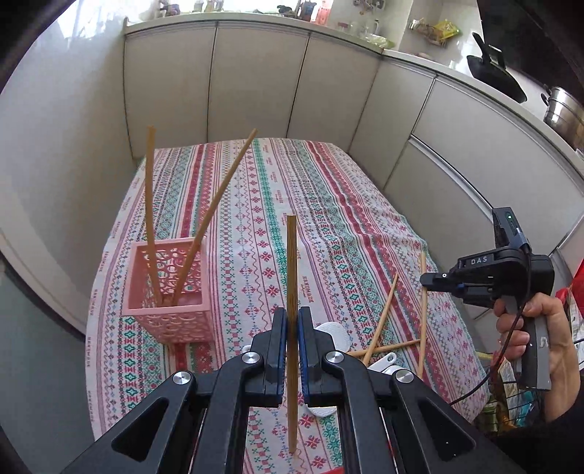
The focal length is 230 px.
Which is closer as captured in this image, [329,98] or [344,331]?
[344,331]

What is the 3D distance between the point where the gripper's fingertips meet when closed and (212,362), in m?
0.157

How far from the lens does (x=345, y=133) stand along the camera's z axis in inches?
44.48

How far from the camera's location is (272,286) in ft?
1.004

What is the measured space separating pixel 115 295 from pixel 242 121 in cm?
97.8

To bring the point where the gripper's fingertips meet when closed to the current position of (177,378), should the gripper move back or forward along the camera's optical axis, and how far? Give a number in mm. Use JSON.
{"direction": "back", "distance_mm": 71}

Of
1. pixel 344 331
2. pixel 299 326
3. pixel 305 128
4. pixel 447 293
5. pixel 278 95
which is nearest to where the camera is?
pixel 299 326

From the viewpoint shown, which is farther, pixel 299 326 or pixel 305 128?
pixel 305 128

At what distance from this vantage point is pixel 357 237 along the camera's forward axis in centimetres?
39.3

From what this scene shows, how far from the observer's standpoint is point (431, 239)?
2.666 ft

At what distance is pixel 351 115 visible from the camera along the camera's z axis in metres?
1.031

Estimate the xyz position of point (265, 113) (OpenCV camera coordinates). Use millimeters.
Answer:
(-134, -684, 918)

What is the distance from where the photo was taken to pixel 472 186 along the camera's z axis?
57.0cm

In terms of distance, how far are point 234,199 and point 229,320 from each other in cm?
23.9

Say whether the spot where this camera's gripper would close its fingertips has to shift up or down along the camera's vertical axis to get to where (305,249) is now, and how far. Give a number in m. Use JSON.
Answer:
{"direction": "up", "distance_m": 0.044}

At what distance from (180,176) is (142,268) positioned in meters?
0.315

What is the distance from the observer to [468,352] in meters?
0.287

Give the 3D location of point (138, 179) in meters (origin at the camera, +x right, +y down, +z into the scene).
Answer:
(-0.343, -0.168, 0.393)

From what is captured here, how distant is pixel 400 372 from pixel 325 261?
0.288 metres

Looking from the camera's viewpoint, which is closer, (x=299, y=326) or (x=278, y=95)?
(x=299, y=326)

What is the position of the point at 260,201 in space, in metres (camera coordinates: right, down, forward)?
(-0.062, -0.103, 0.419)

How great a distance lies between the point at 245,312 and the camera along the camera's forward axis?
27.4 cm

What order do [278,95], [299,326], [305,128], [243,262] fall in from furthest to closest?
[305,128] → [278,95] → [243,262] → [299,326]

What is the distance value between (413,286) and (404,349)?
0.125 meters

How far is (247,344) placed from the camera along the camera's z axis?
24.9cm

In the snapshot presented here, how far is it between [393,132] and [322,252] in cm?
88.4

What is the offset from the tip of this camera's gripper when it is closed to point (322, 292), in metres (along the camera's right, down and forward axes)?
(0.042, 0.017, 0.187)
